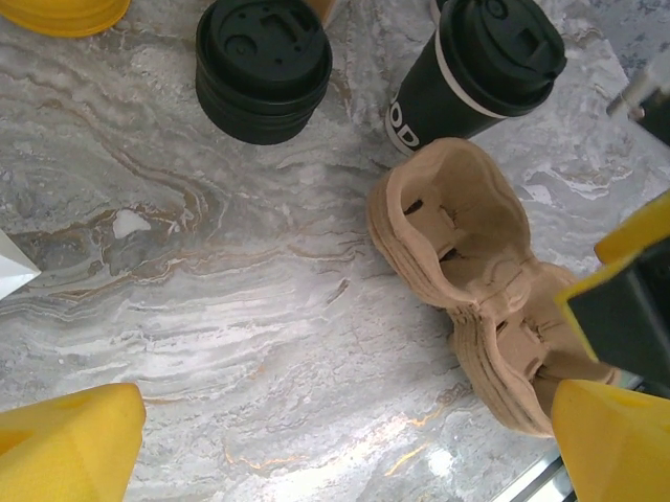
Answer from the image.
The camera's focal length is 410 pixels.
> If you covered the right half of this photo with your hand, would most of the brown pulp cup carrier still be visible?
no
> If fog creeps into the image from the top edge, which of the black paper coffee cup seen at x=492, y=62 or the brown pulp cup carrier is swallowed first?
the black paper coffee cup
